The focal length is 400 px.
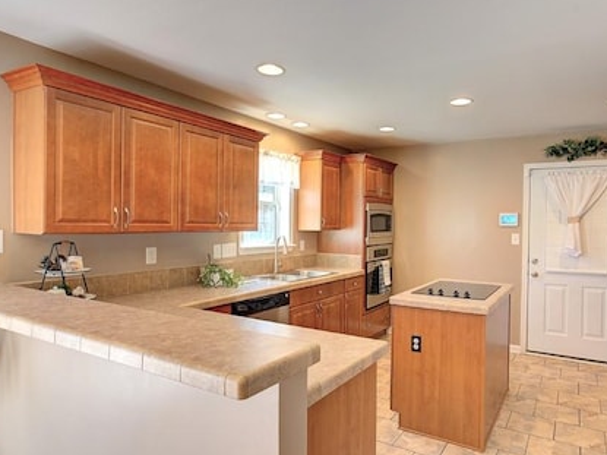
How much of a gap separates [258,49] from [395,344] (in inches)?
81.5

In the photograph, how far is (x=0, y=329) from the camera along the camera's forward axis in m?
1.92

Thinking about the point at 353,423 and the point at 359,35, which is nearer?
the point at 353,423

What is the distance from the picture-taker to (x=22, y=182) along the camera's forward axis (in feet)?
7.84

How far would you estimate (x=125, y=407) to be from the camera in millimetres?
1364

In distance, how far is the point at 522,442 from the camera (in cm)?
241

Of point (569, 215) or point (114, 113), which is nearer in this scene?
point (114, 113)

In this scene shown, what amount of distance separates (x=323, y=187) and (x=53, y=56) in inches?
98.6

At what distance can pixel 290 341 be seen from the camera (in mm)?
1109

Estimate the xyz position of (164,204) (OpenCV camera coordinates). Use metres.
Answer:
(-0.90, -0.16, 2.82)

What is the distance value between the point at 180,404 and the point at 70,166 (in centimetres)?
171

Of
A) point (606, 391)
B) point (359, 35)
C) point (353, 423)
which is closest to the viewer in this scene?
point (353, 423)

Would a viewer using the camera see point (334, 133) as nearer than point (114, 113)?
No

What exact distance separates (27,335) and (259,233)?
2.54 metres

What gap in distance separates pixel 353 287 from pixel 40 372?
118 inches

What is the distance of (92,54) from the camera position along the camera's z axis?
2.58 meters

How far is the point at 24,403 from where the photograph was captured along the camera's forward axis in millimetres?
1800

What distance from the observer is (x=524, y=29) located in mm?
1886

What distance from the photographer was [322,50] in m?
2.30

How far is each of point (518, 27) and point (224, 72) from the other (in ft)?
5.92

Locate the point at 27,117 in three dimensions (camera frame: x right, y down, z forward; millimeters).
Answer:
(-1443, -585, 2356)

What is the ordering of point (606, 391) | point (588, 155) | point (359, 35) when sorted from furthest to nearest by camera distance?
1. point (588, 155)
2. point (606, 391)
3. point (359, 35)

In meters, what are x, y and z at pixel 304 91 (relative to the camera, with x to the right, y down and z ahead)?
(0.04, -1.03, 3.04)
